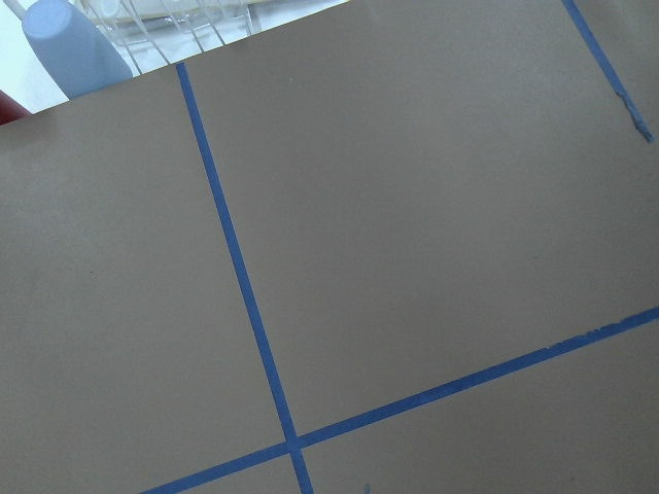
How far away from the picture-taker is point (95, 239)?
0.473 metres

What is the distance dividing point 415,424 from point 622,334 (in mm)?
194

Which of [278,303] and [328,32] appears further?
[328,32]

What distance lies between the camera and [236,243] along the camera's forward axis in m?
0.460

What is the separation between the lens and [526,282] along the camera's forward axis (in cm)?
42.8

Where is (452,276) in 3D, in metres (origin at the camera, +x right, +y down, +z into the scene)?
(0.111, 0.024, 0.435)

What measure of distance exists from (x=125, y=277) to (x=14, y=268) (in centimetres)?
11.6

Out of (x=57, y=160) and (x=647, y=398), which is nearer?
(x=647, y=398)

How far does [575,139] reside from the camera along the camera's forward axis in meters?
0.455

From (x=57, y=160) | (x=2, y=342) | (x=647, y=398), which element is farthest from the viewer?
(x=57, y=160)

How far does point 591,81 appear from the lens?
46.7cm

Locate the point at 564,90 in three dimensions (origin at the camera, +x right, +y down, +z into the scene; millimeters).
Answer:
(230, -156, 468)

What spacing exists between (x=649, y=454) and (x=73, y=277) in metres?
0.533

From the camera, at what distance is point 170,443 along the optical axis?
16.58 inches

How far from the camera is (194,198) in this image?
1.556 feet

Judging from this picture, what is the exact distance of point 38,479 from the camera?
42.3cm

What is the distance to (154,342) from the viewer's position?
44.4 centimetres

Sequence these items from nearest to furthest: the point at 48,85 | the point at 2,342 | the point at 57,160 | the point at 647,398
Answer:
the point at 647,398 → the point at 2,342 → the point at 57,160 → the point at 48,85

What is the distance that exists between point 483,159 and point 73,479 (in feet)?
1.555

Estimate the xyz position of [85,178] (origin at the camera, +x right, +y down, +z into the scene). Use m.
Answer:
(-0.250, -0.073, 0.490)

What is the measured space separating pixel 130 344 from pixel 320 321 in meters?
0.179

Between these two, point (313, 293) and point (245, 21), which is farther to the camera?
point (245, 21)

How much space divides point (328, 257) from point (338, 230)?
28 mm
